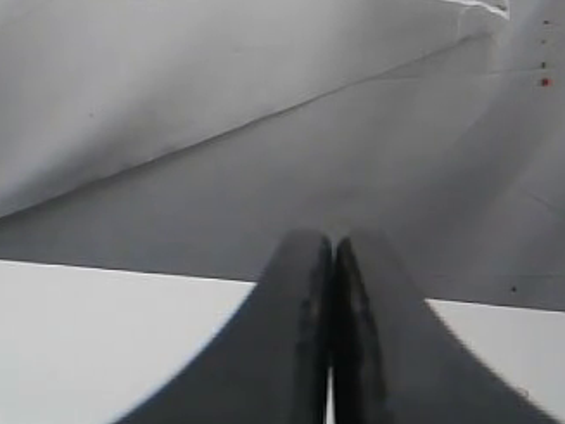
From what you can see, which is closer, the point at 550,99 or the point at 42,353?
the point at 42,353

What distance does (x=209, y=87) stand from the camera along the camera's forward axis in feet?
3.134

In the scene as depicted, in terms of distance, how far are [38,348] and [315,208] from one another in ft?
1.356

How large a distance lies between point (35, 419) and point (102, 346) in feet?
0.300

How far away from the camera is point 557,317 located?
0.683 m

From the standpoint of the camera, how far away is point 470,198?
0.946 metres

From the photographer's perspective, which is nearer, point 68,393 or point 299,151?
point 68,393

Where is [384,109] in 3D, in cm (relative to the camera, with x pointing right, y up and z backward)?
(11.2, 11.2, -92.9)

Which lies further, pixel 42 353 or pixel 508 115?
pixel 508 115

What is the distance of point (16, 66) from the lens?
3.223 feet

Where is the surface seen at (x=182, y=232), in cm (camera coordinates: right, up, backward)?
(-11.8, -2.3, -102.4)

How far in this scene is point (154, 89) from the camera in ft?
3.169

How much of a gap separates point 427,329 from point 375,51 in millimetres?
840

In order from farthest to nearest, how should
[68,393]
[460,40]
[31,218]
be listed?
1. [31,218]
2. [460,40]
3. [68,393]

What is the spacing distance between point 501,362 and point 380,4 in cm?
42.7

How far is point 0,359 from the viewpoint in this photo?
0.630m

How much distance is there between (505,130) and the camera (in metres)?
0.913

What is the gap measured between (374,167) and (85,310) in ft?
1.262

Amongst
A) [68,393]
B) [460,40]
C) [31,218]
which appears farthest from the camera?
[31,218]

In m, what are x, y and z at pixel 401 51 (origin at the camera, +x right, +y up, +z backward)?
(0.129, 0.173, -0.903)

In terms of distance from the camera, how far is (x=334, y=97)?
0.935 m

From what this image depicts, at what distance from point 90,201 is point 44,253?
9.3 cm

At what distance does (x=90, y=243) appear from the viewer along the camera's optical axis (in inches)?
41.26
